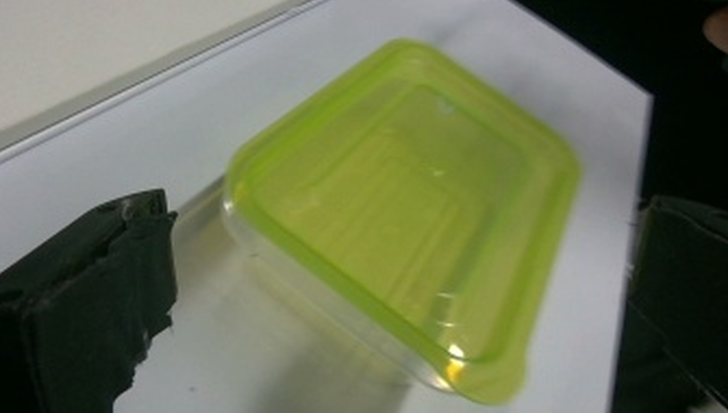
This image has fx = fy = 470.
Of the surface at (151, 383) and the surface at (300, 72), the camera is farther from the surface at (300, 72).
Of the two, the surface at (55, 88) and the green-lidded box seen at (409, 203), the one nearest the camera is the surface at (55, 88).
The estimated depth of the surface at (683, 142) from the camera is 511 millimetres.
